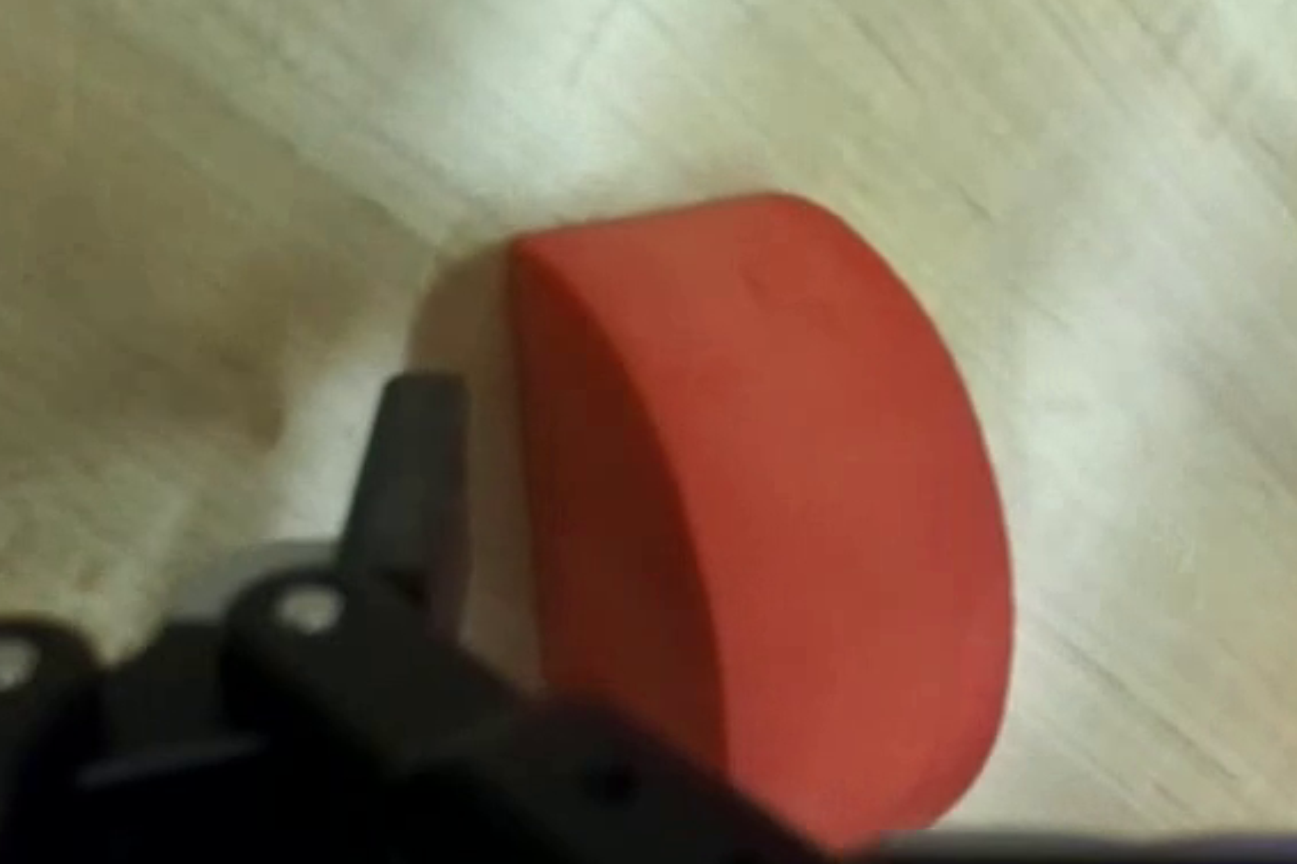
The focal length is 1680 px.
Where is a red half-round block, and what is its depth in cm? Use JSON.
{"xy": [771, 551], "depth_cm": 16.4}
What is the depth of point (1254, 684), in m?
0.27
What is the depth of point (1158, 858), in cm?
9.5
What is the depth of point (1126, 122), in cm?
23.2
